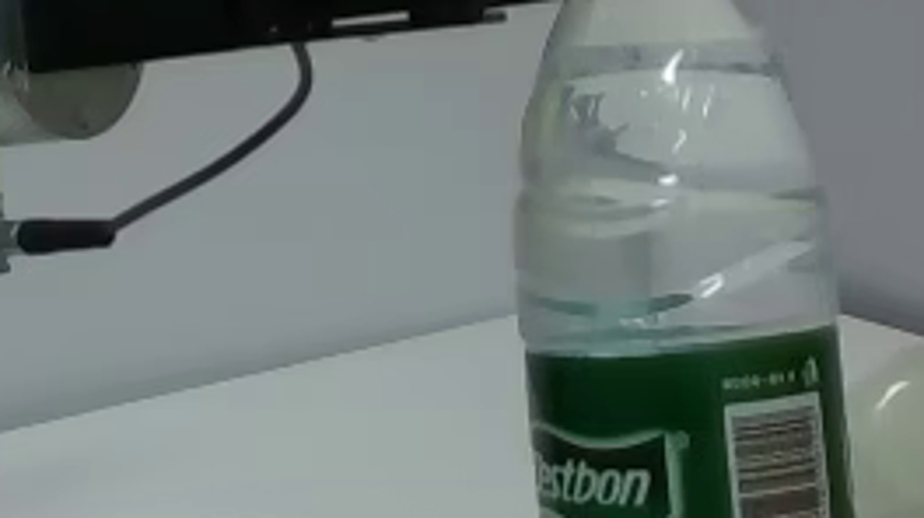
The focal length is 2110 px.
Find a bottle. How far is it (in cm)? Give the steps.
Location: (680, 306)
Endpoints: (523, 326), (834, 301)
Span in pixels = √((834 - 523)² + (326 - 301)²) = 312 px
Physical span ≈ 5.7 cm
Depth = focal length × physical span / span in pixels = 2110 × 5.7 / 312 = 38.5 cm
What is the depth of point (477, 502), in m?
0.723
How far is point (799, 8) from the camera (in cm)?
92.7
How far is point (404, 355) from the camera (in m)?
0.935
